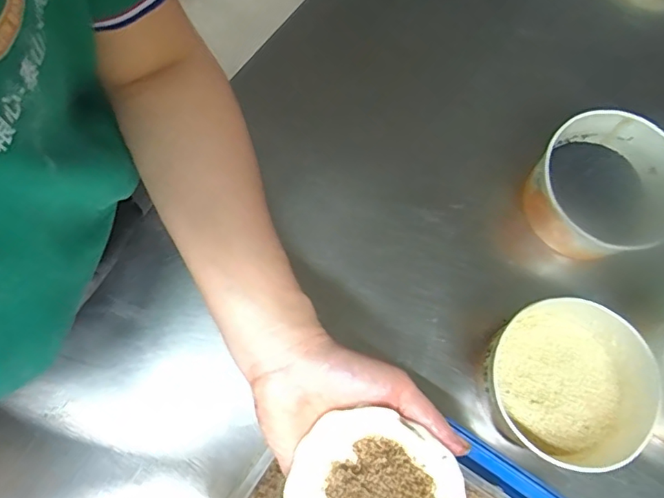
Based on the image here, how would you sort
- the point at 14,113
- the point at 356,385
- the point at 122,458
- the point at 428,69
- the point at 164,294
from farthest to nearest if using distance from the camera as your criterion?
the point at 428,69 > the point at 164,294 > the point at 122,458 > the point at 356,385 > the point at 14,113

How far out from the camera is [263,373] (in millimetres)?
300

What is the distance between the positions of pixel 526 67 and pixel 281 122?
28.3cm

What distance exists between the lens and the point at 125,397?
44.6 cm

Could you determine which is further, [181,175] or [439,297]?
[439,297]

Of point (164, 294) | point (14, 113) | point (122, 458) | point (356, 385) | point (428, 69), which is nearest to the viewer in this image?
point (14, 113)

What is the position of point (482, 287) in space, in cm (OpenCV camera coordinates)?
(14.4, 3.7, 49.6)

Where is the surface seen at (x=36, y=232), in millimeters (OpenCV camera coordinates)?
(-143, -8, 245)

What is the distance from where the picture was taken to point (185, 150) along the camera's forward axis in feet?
1.028

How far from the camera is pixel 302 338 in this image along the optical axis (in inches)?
11.91

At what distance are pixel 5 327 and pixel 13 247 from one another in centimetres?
5.9

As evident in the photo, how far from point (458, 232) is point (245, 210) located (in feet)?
0.855

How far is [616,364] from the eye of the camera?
1.472 feet

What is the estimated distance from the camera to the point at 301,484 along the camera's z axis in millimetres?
294

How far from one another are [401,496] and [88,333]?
0.320m

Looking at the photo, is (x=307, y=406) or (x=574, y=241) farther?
(x=574, y=241)

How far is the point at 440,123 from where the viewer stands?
553 mm

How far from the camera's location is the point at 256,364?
0.989 feet

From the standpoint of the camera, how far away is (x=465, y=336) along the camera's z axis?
1.578 ft

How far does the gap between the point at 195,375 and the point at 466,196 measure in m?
0.314

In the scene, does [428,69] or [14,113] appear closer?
[14,113]

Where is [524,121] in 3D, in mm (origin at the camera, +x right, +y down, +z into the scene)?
(204, -135, 549)

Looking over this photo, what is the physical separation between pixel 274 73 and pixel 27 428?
40.6 centimetres
